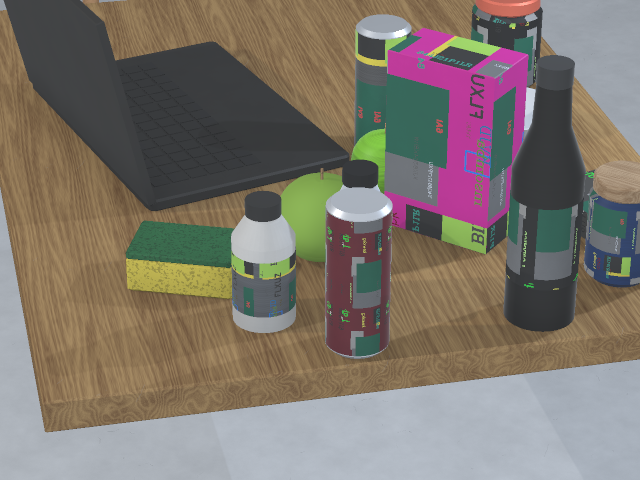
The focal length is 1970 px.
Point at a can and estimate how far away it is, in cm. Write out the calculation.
Position in the image: (358, 272)
Endpoints: (355, 358), (359, 187)
Span in the image = √((359 - 355)² + (358 - 187)²) = 171 px
True span ≈ 14.0 cm
Distance = focal length × true span / span in the image = 1970 × 14.0 / 171 = 161.3 cm
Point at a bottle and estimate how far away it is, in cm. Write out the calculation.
Position in the image: (263, 266)
Endpoints: (263, 191), (263, 332)
Span in the image = 332 - 191 = 141 px
True span ≈ 11.9 cm
Distance = focal length × true span / span in the image = 1970 × 11.9 / 141 = 166.3 cm
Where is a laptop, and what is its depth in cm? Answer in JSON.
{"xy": [173, 107], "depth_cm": 198.7}
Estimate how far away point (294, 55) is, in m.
2.13
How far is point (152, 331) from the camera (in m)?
1.64
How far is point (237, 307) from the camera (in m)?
1.64
